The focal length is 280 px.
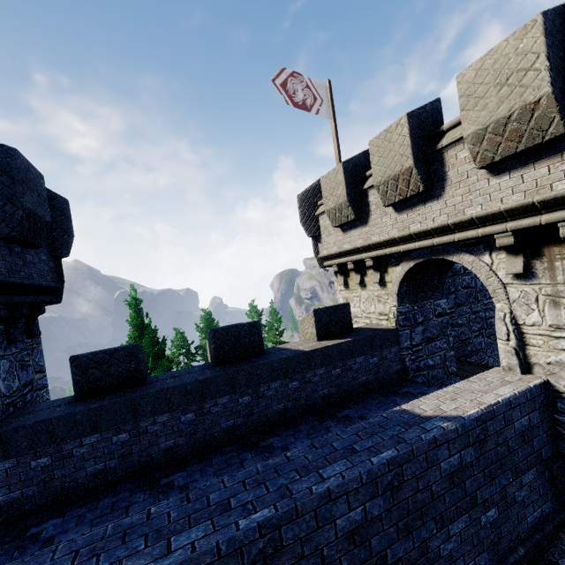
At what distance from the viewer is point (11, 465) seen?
5141mm

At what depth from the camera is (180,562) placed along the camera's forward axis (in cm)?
285

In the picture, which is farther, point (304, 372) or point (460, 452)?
point (304, 372)

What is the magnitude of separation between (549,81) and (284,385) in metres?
7.49

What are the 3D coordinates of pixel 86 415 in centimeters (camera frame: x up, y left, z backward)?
(-263, 389, -560)

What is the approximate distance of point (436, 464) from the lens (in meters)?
4.24

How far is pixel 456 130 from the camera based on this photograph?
601 centimetres

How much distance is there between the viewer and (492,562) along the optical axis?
4609mm

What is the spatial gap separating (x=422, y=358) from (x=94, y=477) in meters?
9.02

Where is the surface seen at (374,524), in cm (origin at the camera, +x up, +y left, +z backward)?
(-323, -123, -377)

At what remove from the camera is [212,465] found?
233 inches

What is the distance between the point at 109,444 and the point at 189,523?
3520 millimetres

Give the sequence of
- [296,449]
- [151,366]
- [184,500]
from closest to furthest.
[184,500] < [296,449] < [151,366]

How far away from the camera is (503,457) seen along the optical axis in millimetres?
4844

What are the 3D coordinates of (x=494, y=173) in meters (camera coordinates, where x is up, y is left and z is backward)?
(2.10, -4.09, -5.45)

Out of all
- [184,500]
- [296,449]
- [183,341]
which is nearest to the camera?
[184,500]

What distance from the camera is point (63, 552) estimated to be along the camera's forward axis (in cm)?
311

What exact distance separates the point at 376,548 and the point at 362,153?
31.2 ft

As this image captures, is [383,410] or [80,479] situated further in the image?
[383,410]

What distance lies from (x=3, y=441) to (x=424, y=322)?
1057 centimetres

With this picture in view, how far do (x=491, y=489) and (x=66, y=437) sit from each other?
7.69 m

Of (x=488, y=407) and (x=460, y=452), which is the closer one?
(x=460, y=452)

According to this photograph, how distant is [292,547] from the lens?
331 cm
